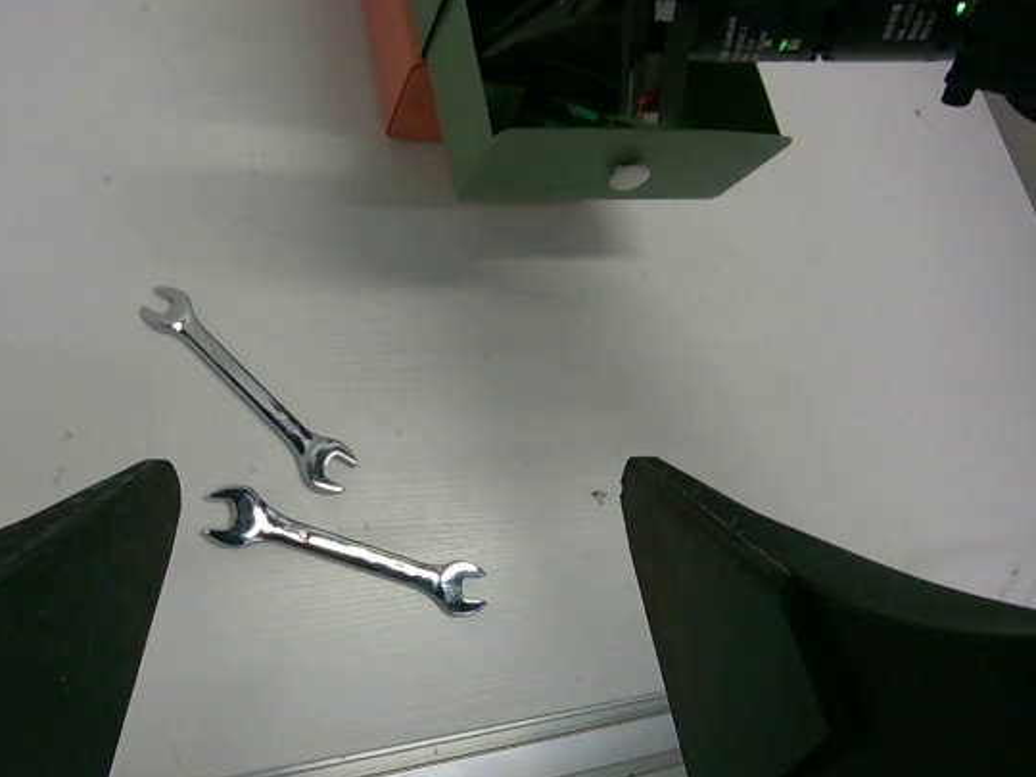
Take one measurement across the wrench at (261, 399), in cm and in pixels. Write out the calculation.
Real span ≈ 12.3 cm
Edge pixels: (169, 307), (327, 465)
Span in pixels = √((327 − 169)² + (465 − 307)²) = 223 px
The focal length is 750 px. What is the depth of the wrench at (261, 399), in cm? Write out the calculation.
Depth = focal length × real span / span in pixels = 750 × 12.3 / 223 = 41.4 cm
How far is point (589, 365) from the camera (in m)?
0.48
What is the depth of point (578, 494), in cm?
45.1
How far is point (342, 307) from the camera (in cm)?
44.6
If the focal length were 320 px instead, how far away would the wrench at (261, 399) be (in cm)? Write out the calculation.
Depth = focal length × real span / span in pixels = 320 × 12.3 / 223 = 17.7 cm
